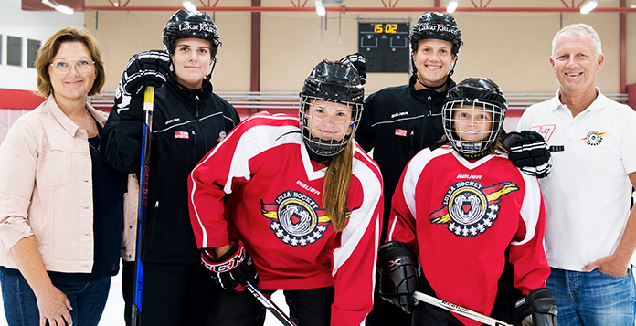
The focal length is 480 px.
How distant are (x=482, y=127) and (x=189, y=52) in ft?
3.88

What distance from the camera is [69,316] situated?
169 cm

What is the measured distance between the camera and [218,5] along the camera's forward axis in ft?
41.6

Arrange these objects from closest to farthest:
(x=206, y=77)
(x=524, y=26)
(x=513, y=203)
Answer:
1. (x=513, y=203)
2. (x=206, y=77)
3. (x=524, y=26)

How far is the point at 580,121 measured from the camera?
6.12 ft

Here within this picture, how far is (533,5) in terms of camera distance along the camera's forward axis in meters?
12.3

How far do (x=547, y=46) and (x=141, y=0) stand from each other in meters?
10.7

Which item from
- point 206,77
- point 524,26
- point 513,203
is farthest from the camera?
point 524,26

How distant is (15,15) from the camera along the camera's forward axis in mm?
12569

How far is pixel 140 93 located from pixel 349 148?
805 mm

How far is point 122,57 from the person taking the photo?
1261 cm

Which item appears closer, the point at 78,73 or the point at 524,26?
the point at 78,73

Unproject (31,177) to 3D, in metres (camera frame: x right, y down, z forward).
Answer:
(-0.99, 0.05, 1.66)

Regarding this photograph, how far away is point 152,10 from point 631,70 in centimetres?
1234

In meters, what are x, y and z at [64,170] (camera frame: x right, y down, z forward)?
(-0.91, 0.03, 1.72)

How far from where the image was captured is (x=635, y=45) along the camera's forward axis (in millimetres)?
12180

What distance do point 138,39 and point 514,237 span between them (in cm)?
1264

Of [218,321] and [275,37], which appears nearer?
[218,321]

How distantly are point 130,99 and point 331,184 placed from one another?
2.66 feet

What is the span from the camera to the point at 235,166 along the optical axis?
1706 mm

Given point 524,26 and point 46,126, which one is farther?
point 524,26

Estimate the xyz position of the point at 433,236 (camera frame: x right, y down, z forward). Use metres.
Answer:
(0.42, 0.27, 1.73)

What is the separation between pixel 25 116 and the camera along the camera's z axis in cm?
172
